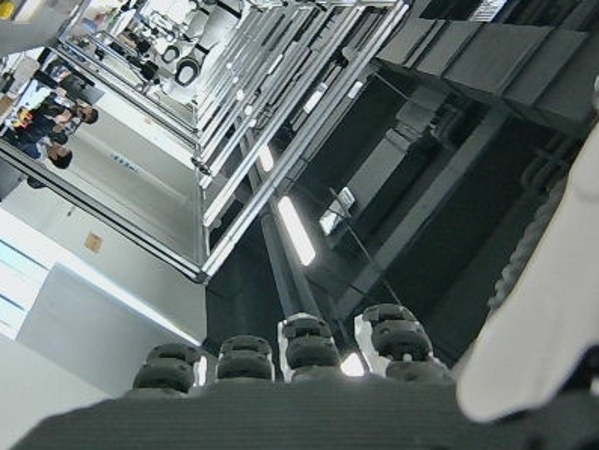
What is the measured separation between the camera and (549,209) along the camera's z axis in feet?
0.325

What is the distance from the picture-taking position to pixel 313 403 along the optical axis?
3.92 inches

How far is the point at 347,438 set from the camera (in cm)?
9.4

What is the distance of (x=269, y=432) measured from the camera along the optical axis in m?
0.094

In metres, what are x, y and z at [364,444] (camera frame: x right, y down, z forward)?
(0.008, 0.028, 0.093)

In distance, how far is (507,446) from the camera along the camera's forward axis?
0.285 ft

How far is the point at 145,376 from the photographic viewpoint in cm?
14.4

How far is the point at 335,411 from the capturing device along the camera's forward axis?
0.098 metres

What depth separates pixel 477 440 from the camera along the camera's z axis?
0.088m

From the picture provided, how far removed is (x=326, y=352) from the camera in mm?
186

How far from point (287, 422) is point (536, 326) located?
35mm

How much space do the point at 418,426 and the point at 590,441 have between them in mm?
22

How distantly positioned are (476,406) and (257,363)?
0.088 metres

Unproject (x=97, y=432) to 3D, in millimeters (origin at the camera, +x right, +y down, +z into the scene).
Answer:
(-27, 28, 93)

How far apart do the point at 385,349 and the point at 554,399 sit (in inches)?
4.05

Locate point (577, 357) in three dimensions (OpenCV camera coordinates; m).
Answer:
(0.033, 0.016, 0.088)
